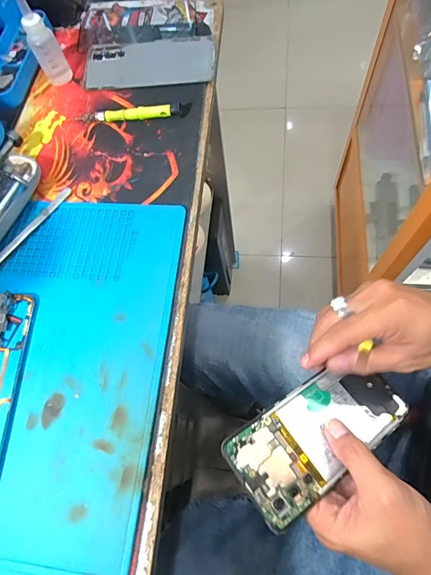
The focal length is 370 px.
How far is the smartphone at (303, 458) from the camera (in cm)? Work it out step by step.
Edges: (246, 491), (380, 375)
Actual size across the line of sight ≈ 14.6 cm
Apparent size = √((380 - 246)² + (491 - 375)²) = 177 px
Distance = focal length × actual size / apparent size = 370 × 14.6 / 177 = 30.5 cm
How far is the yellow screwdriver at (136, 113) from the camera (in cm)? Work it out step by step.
Edges: (77, 119), (182, 111)
Actual size across the line of sight ≈ 11.8 cm
Apparent size = √((182 - 77)² + (119 - 111)²) = 105 px
Distance = focal length × actual size / apparent size = 370 × 11.8 / 105 = 41.6 cm
